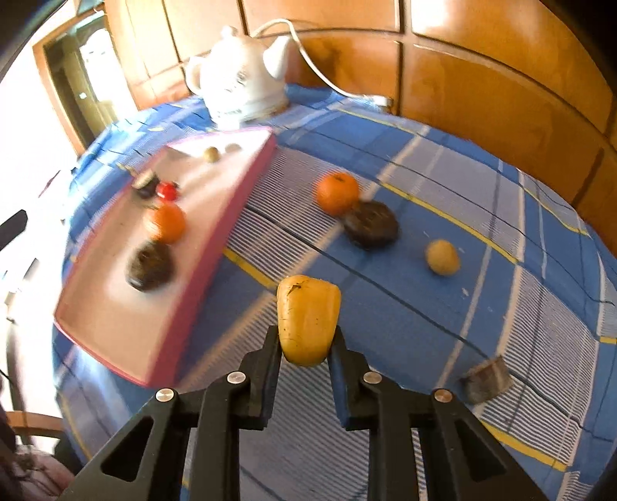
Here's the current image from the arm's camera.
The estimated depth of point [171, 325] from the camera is 13.1 centimetres.
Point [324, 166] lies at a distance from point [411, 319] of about 18.9 centimetres.
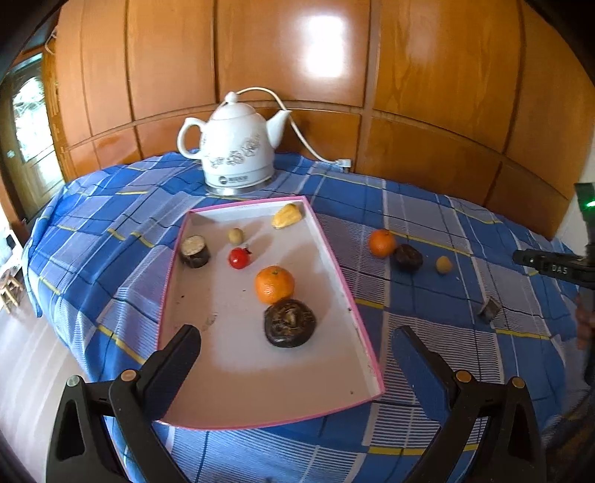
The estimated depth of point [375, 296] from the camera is 26.0 centimetres.
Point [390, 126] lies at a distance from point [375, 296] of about 41.6 centimetres.
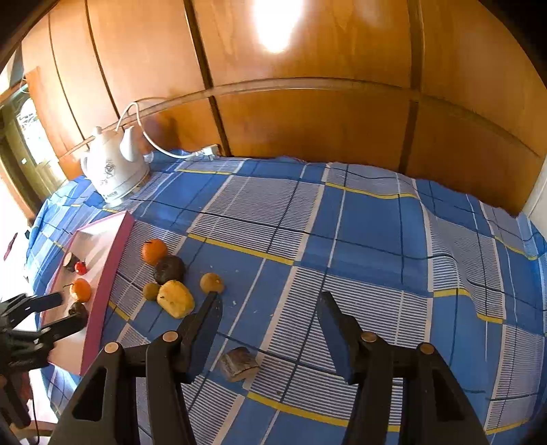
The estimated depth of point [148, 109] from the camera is 41.8 centimetres.
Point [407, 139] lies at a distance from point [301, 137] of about 21.0 centimetres.
